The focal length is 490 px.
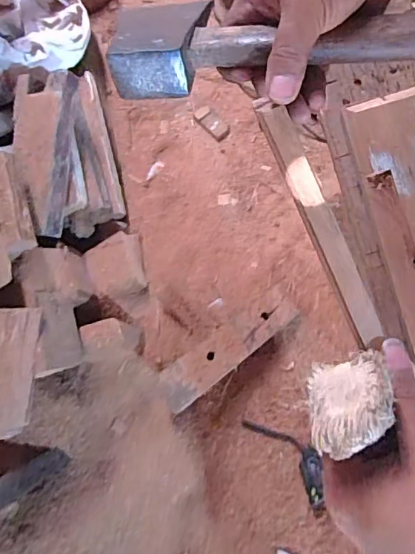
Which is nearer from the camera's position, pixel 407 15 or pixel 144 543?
pixel 407 15

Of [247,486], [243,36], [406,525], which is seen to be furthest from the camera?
[247,486]

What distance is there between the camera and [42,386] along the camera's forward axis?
99.0cm

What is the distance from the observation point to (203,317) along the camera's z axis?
1086mm

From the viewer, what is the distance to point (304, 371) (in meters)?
1.011

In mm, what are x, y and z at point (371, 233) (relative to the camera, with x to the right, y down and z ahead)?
(165, -46, 476)

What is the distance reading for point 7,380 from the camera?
857mm

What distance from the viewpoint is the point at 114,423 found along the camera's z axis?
3.374ft

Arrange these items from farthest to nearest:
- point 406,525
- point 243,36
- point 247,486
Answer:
point 247,486, point 243,36, point 406,525

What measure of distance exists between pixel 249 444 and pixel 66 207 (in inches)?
22.53

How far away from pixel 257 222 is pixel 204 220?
126 mm

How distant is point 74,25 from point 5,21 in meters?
0.153

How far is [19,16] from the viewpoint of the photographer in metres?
1.142

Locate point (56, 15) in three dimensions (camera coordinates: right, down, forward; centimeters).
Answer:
(-38.1, -66.6, 118.7)

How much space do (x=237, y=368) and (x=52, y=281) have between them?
1.262 ft

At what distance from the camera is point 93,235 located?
1.112m

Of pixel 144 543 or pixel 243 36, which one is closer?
pixel 243 36

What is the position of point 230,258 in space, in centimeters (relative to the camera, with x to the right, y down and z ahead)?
(5.7, -5.4, 111.3)

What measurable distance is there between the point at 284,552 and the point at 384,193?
0.770 m

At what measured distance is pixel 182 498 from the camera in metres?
1.039

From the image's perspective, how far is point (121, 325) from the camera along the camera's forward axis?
3.246 ft

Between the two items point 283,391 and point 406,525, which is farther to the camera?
point 283,391

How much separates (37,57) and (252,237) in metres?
0.639
